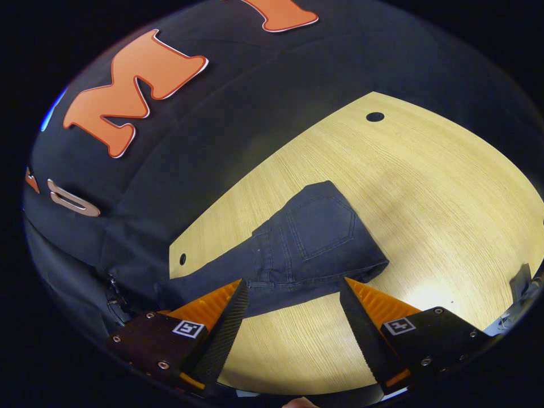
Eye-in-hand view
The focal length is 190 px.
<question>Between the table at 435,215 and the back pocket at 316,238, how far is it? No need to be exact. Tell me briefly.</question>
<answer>Straight line: 8 inches.</answer>
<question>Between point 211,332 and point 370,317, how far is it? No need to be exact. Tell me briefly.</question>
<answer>Straight line: 4 inches.</answer>
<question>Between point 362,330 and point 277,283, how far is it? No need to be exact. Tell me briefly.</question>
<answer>Straight line: 9 inches.</answer>
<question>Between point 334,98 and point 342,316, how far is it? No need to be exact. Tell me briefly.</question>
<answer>Straight line: 25 inches.</answer>
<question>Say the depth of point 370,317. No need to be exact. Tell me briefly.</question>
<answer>Somewhere near 3 inches.</answer>
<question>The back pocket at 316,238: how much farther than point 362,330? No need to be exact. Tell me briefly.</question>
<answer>It's 9 inches farther away.</answer>
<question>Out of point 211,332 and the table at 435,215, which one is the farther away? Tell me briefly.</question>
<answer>It would be the table at 435,215.</answer>
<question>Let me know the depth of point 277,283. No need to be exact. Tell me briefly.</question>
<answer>12 inches.</answer>
